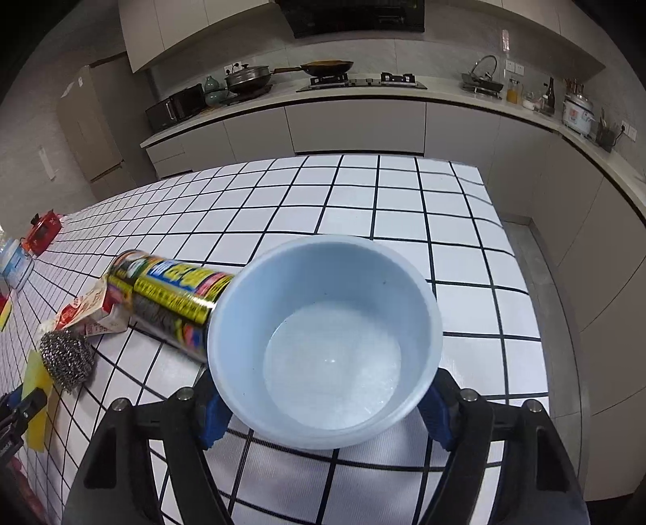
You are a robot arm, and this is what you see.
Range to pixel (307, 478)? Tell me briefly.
The depth is 3.6 in.

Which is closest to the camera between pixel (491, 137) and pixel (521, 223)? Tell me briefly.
Pixel (491, 137) is closer.

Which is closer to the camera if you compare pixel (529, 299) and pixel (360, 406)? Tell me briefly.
I'd say pixel (360, 406).

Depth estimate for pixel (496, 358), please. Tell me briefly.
The depth is 4.5 in.

